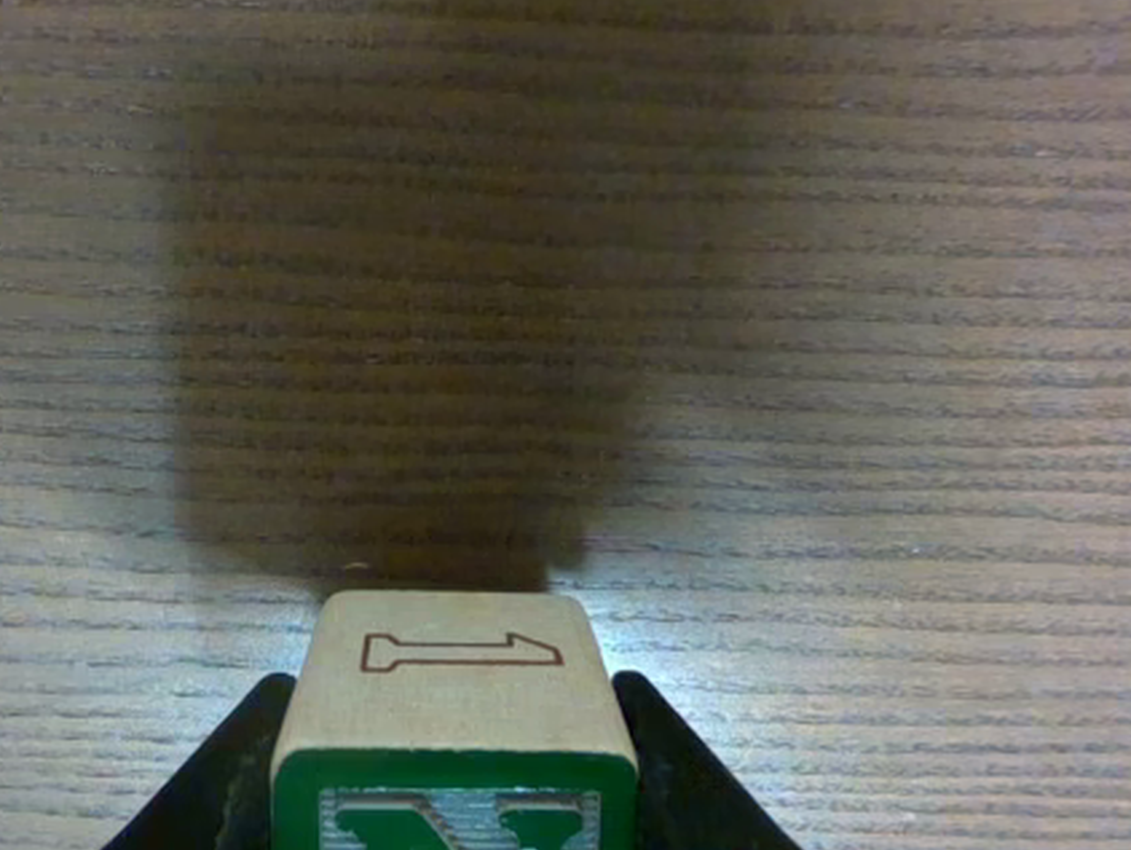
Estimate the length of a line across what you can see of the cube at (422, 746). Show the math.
Real size ≈ 2.9 cm
Edges: (277, 746), (631, 746)
Size in the image = 631 − 277 = 354 px
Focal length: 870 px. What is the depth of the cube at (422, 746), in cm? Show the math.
Distance = focal length × real size / size in the image = 870 × 2.9 / 354 = 7.1 cm
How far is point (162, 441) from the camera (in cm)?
10.8
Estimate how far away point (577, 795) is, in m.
0.07
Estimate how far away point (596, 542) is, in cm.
11.2
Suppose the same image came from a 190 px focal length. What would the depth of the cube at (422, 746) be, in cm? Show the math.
Distance = focal length × real size / size in the image = 190 × 2.9 / 354 = 1.6 cm
